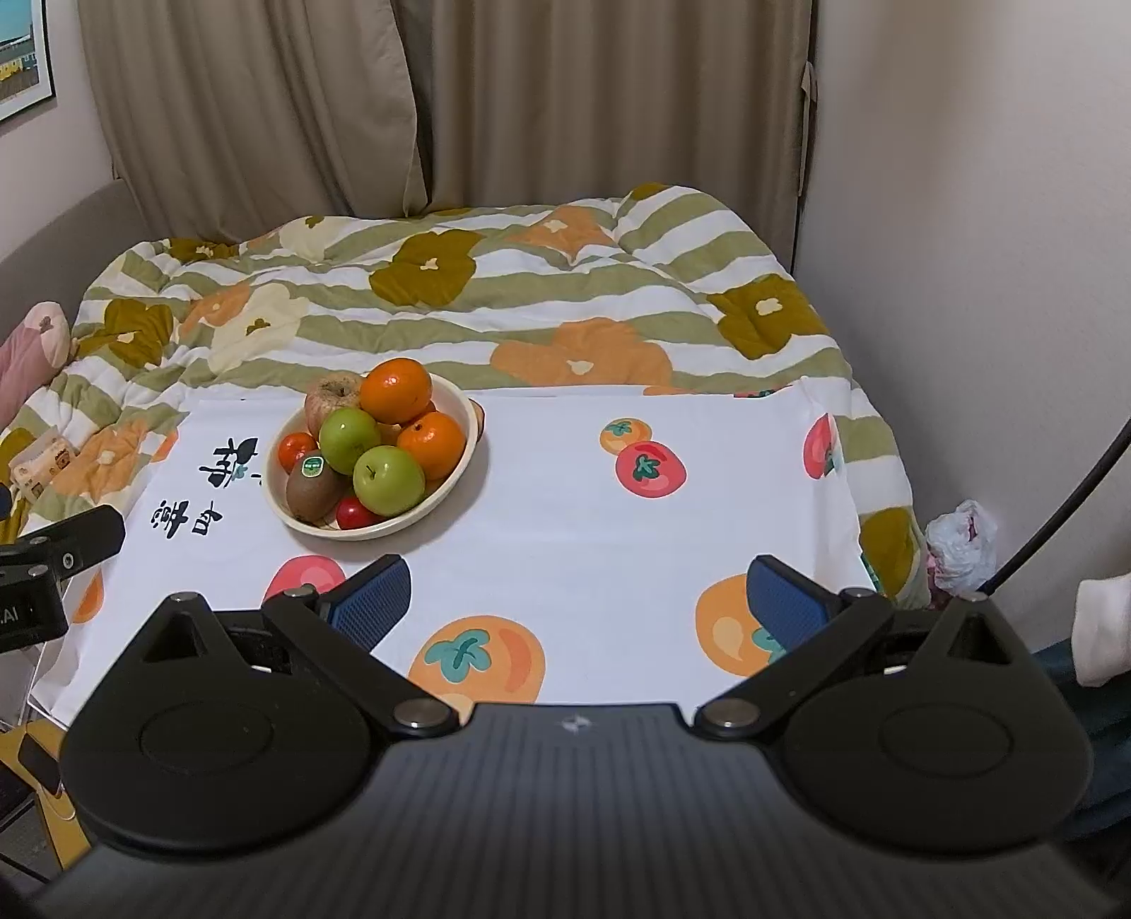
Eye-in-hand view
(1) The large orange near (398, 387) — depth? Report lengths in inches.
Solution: 15.9
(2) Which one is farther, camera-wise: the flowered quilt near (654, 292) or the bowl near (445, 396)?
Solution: flowered quilt
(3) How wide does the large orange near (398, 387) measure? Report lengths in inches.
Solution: 2.3
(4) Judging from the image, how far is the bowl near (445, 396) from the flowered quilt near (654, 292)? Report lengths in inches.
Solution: 21.5
